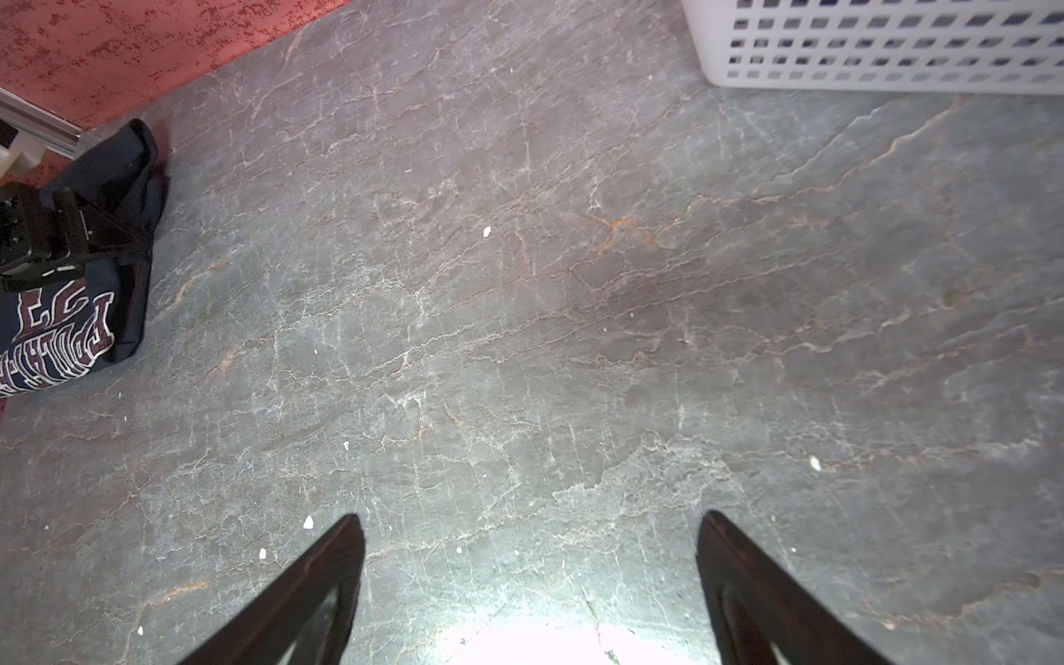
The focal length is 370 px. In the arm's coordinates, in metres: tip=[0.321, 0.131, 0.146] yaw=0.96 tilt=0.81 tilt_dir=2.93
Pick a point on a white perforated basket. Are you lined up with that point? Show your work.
White perforated basket: pixel (825, 45)
Going straight down, the gripper lands at: (607, 477)
Offset right in the picture ≈ 0.121 m
Offset up in the picture ≈ 0.187 m
Picture right, in the arm's axes = (cos(yaw), sin(yaw)) = (cos(0.96), sin(0.96)) = (0.574, 0.819)
Picture up, in the arm's axes = (-sin(yaw), cos(yaw)) = (-0.819, 0.574)
Move = offset right × picture right + offset up × picture up = 0.121 × (0.574, 0.819) + 0.187 × (-0.819, 0.574) = (-0.084, 0.206) m
New position = tip + move = (0.321, 0.131) + (-0.084, 0.206) = (0.237, 0.337) m
Distance to move = √((-0.084)² + 0.206²) = 0.222 m
Lined up (within 0.02 m)? 0.222 ≥ 0.02, so no
